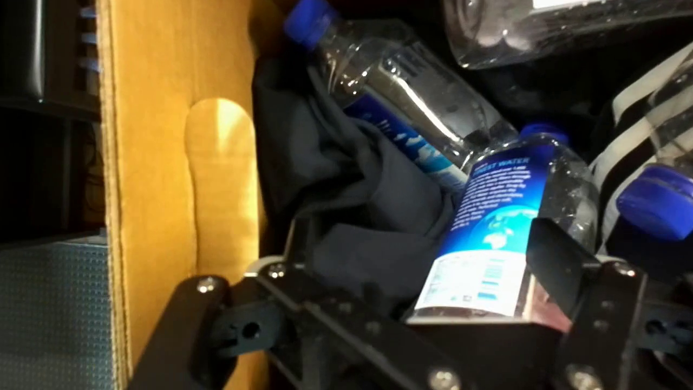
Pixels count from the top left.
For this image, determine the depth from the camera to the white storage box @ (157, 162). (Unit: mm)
158 mm

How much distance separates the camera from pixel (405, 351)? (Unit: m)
0.077 m

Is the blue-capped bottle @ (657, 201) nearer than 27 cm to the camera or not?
yes

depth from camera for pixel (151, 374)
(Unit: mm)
79 mm

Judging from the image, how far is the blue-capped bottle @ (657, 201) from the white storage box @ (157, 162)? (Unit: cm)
21.1 cm

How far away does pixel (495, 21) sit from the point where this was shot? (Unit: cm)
18.3 cm

